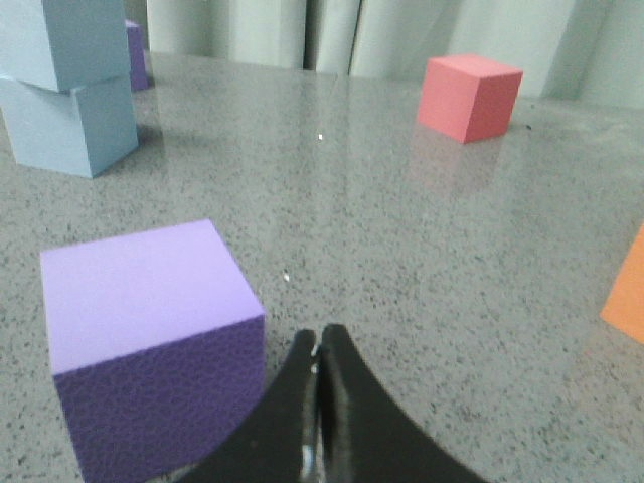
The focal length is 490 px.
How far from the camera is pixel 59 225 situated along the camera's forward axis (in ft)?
0.962

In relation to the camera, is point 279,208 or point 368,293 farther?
point 279,208

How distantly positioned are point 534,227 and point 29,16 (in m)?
0.336

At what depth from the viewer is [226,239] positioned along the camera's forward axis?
11.59 inches

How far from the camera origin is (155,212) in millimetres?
313

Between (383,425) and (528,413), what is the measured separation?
0.528 feet

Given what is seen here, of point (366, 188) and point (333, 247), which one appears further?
point (366, 188)

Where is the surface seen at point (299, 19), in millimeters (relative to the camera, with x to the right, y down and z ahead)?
(-23, -247, 586)

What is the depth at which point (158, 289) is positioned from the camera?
0.164 meters

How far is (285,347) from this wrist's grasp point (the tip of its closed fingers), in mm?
115

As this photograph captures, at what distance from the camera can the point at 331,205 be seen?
0.337m

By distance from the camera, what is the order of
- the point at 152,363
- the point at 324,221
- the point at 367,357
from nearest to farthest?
the point at 152,363 < the point at 367,357 < the point at 324,221

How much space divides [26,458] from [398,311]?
0.168m

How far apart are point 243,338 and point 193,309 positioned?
0.72 inches

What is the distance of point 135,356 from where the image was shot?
143mm

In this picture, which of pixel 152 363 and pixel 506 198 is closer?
pixel 152 363

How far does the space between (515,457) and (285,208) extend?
0.649ft

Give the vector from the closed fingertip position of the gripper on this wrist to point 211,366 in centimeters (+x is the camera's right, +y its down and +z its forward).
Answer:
(-3.7, 1.2, 4.3)

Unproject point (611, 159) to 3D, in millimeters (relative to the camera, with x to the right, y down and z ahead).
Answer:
(262, -63, 448)

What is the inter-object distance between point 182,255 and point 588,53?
58.8cm

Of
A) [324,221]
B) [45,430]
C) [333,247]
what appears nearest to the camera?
[45,430]

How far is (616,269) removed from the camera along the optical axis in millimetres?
302

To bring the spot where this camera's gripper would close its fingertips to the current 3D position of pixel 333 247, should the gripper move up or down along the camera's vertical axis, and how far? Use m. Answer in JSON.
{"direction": "up", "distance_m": 0.022}

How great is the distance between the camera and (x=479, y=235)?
0.320m

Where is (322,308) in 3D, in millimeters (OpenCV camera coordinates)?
(2, 40, 250)

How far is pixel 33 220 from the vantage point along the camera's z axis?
0.968ft

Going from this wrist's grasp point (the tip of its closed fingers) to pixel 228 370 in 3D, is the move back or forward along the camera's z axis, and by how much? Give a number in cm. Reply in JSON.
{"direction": "forward", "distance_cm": 4.7}
